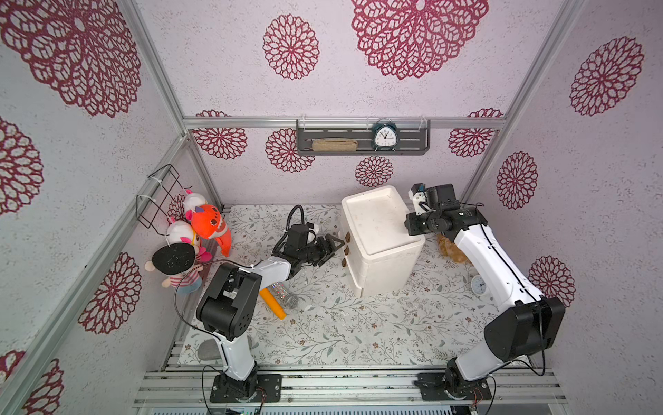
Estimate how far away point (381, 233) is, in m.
0.82
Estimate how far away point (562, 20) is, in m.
0.72
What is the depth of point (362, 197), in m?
0.92
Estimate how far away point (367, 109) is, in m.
0.93
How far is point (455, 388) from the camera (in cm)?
67.6
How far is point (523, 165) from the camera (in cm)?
90.3
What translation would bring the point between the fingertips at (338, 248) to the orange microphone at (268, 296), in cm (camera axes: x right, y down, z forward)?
-25.4, 17.0, -1.2
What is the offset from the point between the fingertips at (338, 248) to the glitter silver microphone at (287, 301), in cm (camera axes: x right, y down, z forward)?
-17.8, 17.9, -4.6
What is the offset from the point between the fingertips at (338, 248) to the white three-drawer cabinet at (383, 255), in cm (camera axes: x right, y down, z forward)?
12.6, 0.7, -17.2
